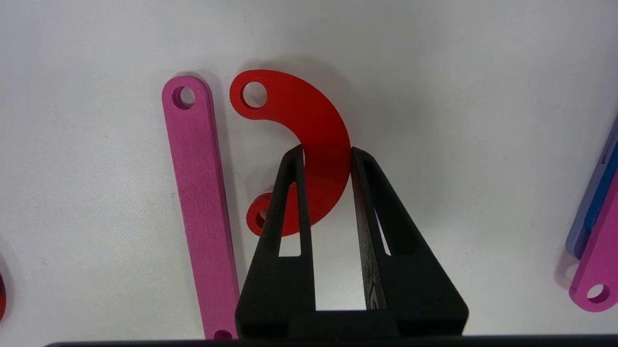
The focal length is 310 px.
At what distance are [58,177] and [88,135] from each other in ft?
0.083

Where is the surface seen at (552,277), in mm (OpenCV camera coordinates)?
(116, 51, 146)

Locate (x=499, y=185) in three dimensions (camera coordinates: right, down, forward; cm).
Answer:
(8.5, 0.6, 13.5)

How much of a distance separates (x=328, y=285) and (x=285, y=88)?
9.3 cm

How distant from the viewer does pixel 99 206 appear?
14.3 cm

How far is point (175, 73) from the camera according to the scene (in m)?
0.128

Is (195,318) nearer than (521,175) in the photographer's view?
No

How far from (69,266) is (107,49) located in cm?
10.5

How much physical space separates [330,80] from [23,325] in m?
0.197

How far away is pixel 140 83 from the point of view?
0.423 feet

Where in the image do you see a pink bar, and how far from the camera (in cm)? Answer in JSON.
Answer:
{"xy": [198, 193], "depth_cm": 13.3}

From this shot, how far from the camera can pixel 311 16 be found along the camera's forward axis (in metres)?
0.121

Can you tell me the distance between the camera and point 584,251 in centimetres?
13.3

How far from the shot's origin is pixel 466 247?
0.469 feet

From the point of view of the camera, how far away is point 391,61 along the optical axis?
124 mm

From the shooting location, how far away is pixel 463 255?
0.144m

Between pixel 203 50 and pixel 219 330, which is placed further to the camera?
pixel 219 330
